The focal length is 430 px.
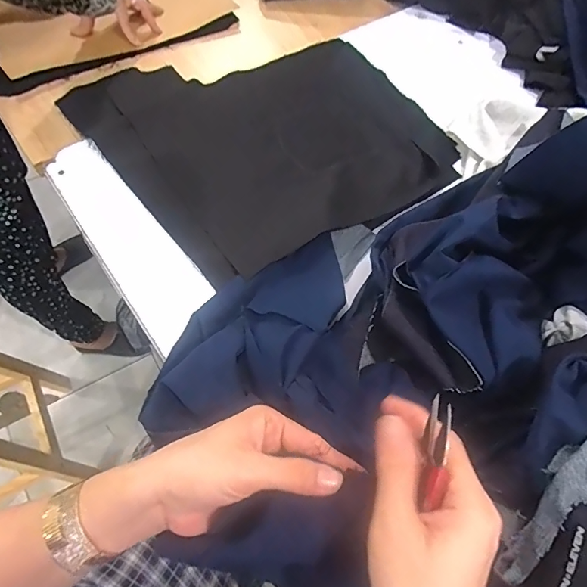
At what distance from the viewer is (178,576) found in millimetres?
397

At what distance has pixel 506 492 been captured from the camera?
0.366 metres

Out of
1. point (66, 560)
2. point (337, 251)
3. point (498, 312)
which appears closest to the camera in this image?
point (66, 560)

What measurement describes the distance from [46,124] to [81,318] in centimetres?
57.4

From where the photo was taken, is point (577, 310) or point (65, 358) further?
point (65, 358)

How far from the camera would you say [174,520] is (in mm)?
256

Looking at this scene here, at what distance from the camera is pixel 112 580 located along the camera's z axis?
0.374 meters

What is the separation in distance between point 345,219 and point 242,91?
0.294 m

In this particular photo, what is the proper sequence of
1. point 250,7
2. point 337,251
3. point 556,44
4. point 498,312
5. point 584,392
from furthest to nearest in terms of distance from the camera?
point 250,7
point 556,44
point 337,251
point 498,312
point 584,392

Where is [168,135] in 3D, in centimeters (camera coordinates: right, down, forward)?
(-17.9, -22.6, 61.9)

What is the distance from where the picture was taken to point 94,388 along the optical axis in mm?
1181

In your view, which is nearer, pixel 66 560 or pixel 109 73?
pixel 66 560

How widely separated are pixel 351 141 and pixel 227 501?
0.517 meters

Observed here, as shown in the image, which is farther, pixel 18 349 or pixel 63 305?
pixel 18 349

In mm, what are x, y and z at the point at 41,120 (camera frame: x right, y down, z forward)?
(-363, -248, 623)

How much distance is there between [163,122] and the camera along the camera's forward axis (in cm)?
62.9

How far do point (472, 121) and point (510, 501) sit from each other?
496 millimetres

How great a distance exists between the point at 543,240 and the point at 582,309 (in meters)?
0.081

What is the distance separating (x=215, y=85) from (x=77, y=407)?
0.923 meters

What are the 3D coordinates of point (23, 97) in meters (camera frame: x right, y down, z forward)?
(-0.401, -0.291, 0.642)

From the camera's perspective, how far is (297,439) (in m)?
0.277

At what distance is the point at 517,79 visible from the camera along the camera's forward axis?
72.4 centimetres

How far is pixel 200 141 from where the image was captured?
2.030 feet
